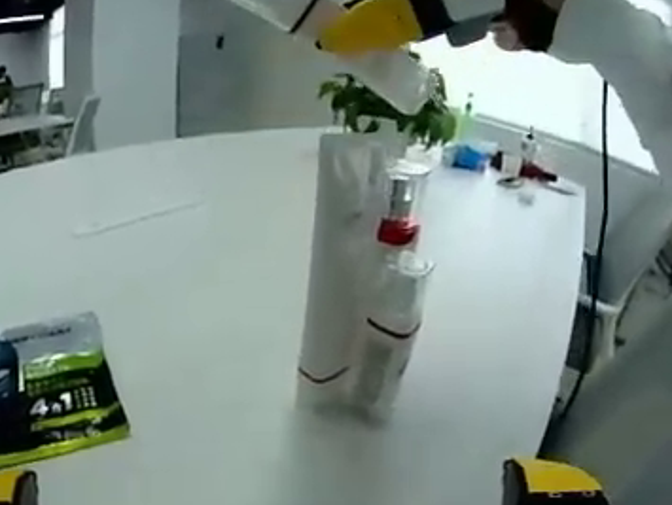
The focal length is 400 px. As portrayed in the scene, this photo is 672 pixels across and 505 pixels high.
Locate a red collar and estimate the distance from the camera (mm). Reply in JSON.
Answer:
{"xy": [398, 233], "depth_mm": 255}

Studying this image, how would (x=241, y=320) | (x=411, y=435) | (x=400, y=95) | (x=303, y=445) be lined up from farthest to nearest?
1. (x=241, y=320)
2. (x=411, y=435)
3. (x=303, y=445)
4. (x=400, y=95)

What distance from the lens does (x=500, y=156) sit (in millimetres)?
1402

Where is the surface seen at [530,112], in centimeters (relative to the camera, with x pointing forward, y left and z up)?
(218.5, -123.1, 87.0)

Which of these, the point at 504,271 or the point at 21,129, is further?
the point at 21,129

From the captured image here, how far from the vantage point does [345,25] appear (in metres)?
0.168

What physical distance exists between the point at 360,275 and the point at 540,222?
77.0 centimetres

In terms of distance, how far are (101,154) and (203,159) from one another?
1.046 ft

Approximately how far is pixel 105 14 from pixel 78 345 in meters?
2.957

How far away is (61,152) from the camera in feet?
6.789

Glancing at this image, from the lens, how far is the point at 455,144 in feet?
4.371

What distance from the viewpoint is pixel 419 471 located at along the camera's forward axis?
23.3cm

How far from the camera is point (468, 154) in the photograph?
1301mm

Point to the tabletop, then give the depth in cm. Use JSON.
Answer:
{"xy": [182, 456], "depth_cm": 21.4}

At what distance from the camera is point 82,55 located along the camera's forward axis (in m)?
2.301

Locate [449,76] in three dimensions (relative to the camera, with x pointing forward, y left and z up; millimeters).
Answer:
(2384, -772, 1141)

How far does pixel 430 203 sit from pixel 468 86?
1.931 metres

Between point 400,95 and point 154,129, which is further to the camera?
point 154,129

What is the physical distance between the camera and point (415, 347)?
14.17 inches
